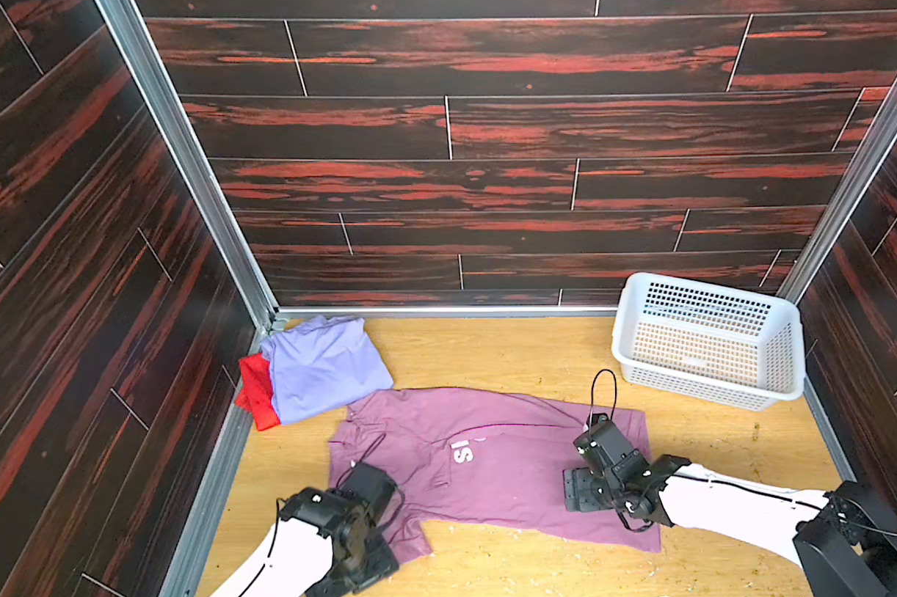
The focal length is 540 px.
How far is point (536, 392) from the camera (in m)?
1.097
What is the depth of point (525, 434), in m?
1.019
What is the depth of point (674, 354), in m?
1.141
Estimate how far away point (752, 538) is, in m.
0.545
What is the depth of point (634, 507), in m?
0.659
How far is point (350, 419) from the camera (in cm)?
104.3
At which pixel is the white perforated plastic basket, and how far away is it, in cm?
(721, 345), 115.9 cm
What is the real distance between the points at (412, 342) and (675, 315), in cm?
58.0
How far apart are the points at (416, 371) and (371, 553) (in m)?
0.455
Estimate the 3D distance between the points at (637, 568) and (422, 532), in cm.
35.8
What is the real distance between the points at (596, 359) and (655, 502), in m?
0.542
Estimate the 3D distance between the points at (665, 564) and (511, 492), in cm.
28.0
